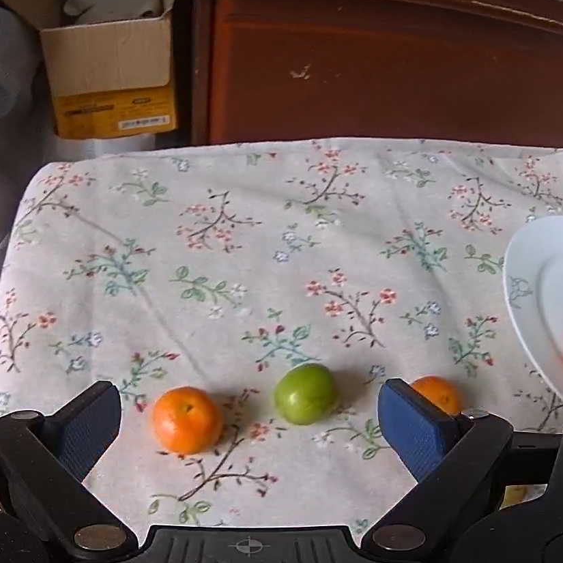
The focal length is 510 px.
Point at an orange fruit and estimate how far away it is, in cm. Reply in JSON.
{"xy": [187, 421], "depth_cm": 22.2}
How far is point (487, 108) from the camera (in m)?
0.389
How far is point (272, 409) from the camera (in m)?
0.254
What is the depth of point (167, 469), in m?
0.227
